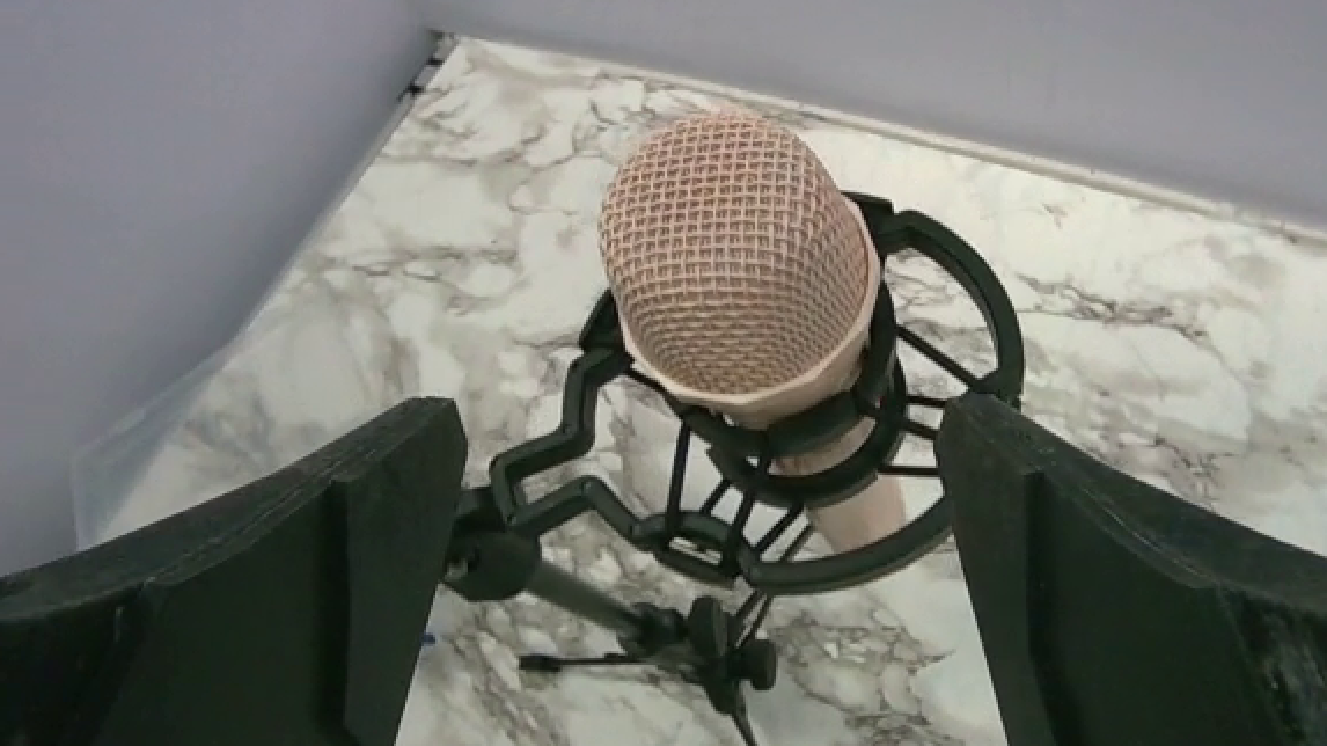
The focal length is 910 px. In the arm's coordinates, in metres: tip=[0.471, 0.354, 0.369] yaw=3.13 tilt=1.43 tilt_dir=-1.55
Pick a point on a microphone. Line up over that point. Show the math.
Microphone: pixel (737, 253)
Going straight down, the gripper lands at: (881, 706)
Offset right in the image ~ 0.010 m, ignoring height (the point only appears left of the landing spot because of the viewpoint)
Offset up in the image ~ 0.020 m
Image right, in the arm's axes = (cos(yaw), sin(yaw)) = (cos(3.13), sin(3.13)) = (-1.000, 0.012)
Image up, in the arm's axes = (-sin(yaw), cos(yaw)) = (-0.012, -1.000)
Move = offset right * image right + offset up * image up = 0.010 * (-1.000, 0.012) + 0.020 * (-0.012, -1.000) = (-0.010, -0.020) m
Goal = tip + move = (0.471, 0.354) + (-0.010, -0.020) = (0.461, 0.334) m
Distance to move = sqrt((-0.010)**2 + (-0.020)**2) = 0.022 m
Lined up already (within 0.02 m)? 0.022 >= 0.02, so no
